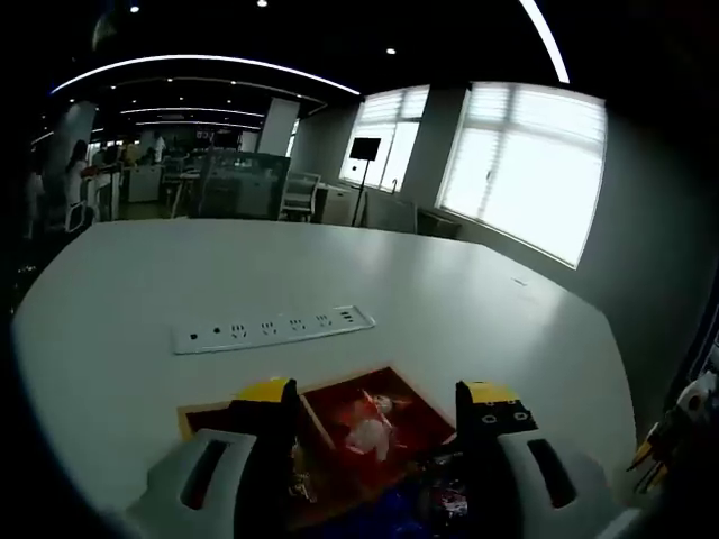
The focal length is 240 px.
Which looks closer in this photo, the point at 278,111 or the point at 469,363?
the point at 469,363

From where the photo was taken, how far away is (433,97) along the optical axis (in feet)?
8.094

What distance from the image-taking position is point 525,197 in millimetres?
1844

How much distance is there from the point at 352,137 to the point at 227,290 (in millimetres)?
4290

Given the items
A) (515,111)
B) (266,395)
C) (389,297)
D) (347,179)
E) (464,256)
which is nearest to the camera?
(266,395)

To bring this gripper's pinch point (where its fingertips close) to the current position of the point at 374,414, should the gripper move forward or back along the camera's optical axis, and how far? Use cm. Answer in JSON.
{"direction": "forward", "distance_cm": 2.0}

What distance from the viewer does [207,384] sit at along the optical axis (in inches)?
6.76

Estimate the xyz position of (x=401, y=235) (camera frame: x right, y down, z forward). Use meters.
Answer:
(0.138, -0.183, 1.116)

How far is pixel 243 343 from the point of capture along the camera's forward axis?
244 mm

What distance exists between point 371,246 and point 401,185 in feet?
8.248

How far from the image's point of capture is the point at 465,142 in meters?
2.271

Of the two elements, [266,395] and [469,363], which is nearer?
[266,395]

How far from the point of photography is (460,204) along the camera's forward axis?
2428 mm

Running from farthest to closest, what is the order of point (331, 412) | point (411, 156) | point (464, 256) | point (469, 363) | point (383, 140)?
point (383, 140), point (411, 156), point (464, 256), point (469, 363), point (331, 412)

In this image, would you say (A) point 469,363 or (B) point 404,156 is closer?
(A) point 469,363

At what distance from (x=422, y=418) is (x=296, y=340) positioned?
0.594 feet

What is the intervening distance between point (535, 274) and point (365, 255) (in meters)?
1.228

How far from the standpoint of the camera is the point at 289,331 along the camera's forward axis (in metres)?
0.292

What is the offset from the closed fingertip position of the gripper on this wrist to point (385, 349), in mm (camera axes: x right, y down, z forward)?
(21, 55, 190)

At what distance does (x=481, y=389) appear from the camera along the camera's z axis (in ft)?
0.293

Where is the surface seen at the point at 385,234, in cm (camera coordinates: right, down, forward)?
(5.8, -17.4, 103.9)

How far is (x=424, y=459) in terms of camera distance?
0.118 meters

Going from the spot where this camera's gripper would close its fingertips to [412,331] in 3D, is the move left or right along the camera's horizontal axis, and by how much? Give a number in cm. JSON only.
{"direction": "right", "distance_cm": 6.8}

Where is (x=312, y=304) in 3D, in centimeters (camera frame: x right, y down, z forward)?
(-9.6, 5.0, 36.8)

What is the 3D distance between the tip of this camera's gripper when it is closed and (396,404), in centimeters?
9.5

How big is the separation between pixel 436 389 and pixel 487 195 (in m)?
2.404

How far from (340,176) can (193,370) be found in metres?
4.278
